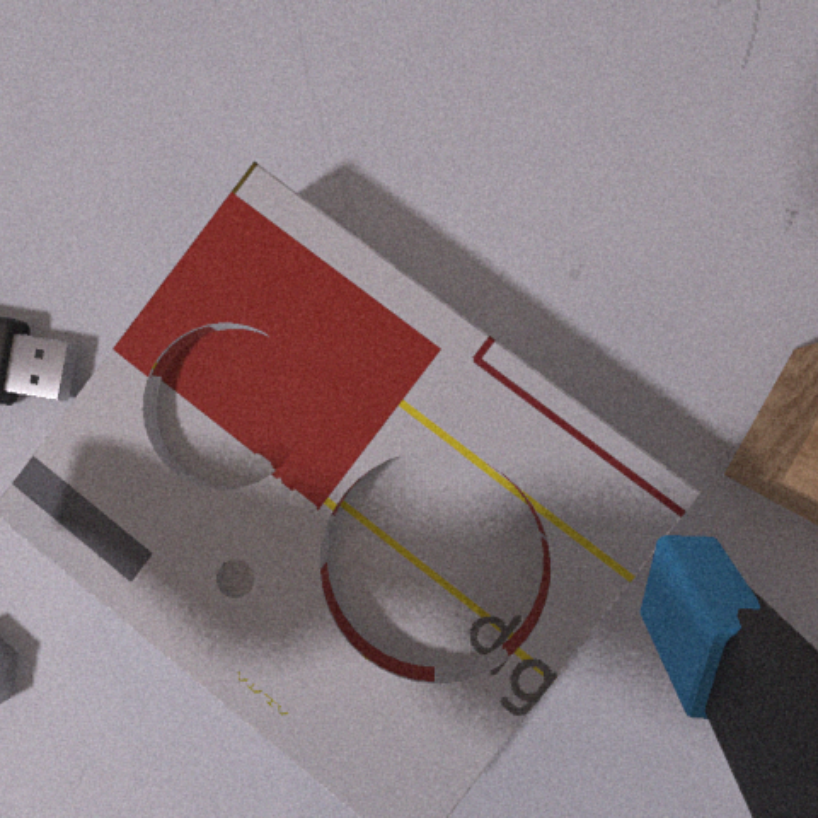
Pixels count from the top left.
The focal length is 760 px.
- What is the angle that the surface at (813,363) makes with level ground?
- approx. 90°
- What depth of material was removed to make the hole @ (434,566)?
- approx. 1.0 cm
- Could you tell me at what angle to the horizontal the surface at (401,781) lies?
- approx. 0°
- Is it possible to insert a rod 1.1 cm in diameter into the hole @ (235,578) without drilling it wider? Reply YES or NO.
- NO
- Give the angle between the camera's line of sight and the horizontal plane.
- approx. 87°
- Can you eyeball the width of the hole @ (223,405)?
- approx. 2.9 cm
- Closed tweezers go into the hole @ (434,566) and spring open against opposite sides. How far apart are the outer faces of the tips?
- approx. 3.9 cm
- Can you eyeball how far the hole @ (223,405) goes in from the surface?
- approx. 0.7 cm
